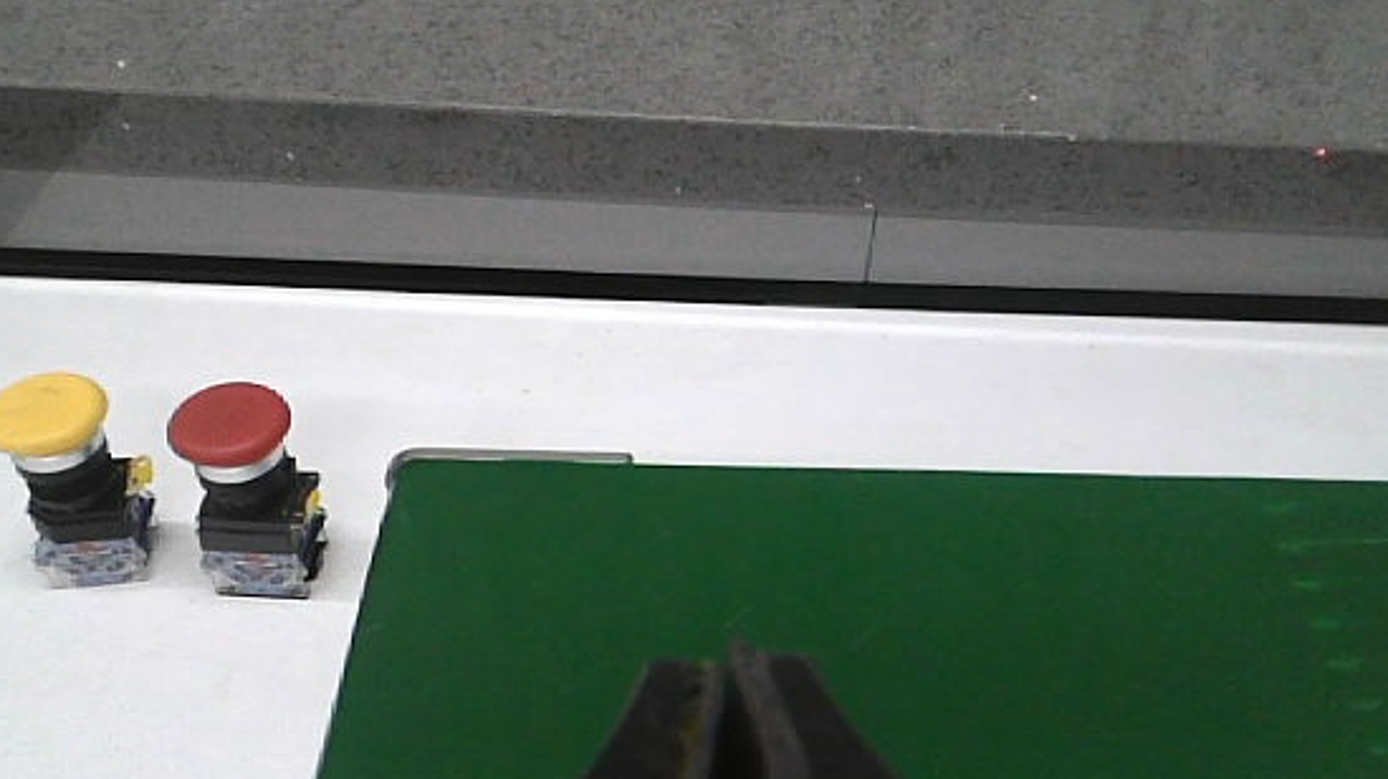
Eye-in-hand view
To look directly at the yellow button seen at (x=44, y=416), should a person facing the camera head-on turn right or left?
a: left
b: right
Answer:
b: right
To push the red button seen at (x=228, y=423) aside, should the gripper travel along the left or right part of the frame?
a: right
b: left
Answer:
b: left
